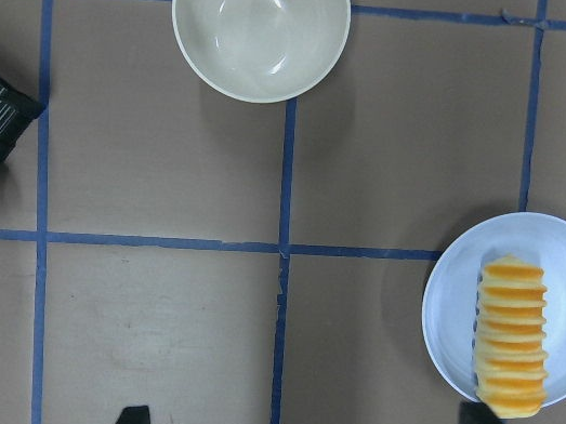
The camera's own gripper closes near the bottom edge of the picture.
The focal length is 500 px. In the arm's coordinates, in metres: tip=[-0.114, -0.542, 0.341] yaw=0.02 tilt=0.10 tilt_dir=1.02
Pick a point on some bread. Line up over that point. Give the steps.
Bread: at (511, 356)
Where the gripper would land: (259, 282)
Offset right in the image ≈ 0.233 m
Offset up in the image ≈ -0.070 m
Image right, in the arm's axes = (cos(yaw), sin(yaw)) = (cos(0.02), sin(0.02)) = (1.000, 0.020)
Image up, in the arm's axes = (-sin(yaw), cos(yaw)) = (-0.020, 1.000)
Move = offset right × image right + offset up × image up = 0.233 × (1.000, 0.020) + (-0.070) × (-0.020, 1.000) = (0.234, -0.065) m
New position = tip + move = (-0.114, -0.542) + (0.234, -0.065) = (0.120, -0.607) m
Distance to move = √(0.234² + (-0.065)²) = 0.243 m
Lined up before the move (within 0.02 m)? 0.243 ≥ 0.02, so no
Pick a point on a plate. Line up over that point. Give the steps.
Plate: at (539, 238)
Where the gripper would land: (259, 282)
Offset right in the image ≈ 0.286 m
Offset up in the image ≈ 0.038 m
Image right, in the arm's axes = (cos(yaw), sin(yaw)) = (cos(0.02), sin(0.02)) = (1.000, 0.020)
Image up, in the arm's axes = (-sin(yaw), cos(yaw)) = (-0.020, 1.000)
Move = offset right × image right + offset up × image up = 0.286 × (1.000, 0.020) + 0.038 × (-0.020, 1.000) = (0.285, 0.044) m
New position = tip + move = (-0.114, -0.542) + (0.285, 0.044) = (0.171, -0.498) m
Distance to move = √(0.285² + 0.044²) = 0.288 m
Lined up before the move (within 0.02 m)? 0.288 ≥ 0.02, so no
